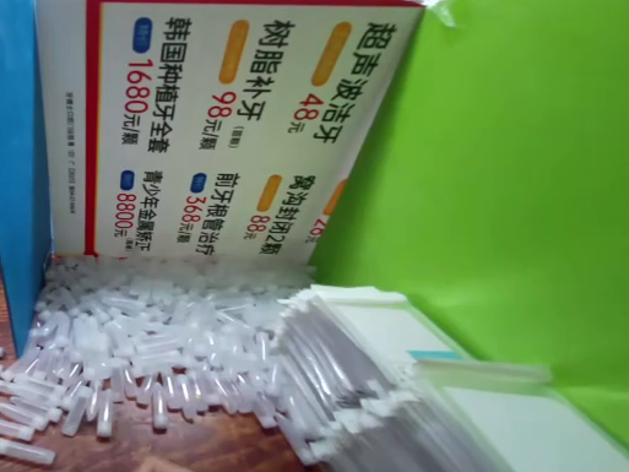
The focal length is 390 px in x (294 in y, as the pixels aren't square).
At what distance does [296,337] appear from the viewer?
620 millimetres

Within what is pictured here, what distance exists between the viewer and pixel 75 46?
1.435ft

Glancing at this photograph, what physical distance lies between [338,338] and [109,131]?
493 mm

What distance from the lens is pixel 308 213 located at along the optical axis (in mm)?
818

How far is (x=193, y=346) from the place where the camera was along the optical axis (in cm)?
58.9

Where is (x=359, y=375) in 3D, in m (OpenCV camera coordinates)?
(0.042, 0.202, 0.513)

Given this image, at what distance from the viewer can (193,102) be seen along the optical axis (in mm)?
570

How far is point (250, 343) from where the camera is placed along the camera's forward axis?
2.087 ft

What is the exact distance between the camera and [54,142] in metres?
0.517

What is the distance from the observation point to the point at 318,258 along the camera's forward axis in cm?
85.3

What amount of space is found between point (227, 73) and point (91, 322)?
53.2 cm

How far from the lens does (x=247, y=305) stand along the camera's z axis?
69.7 cm

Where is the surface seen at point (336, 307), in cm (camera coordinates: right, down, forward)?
(2.4, 11.7, 56.9)

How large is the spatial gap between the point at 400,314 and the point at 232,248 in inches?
13.40

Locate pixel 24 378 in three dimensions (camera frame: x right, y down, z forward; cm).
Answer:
(-35.5, 26.7, 42.6)
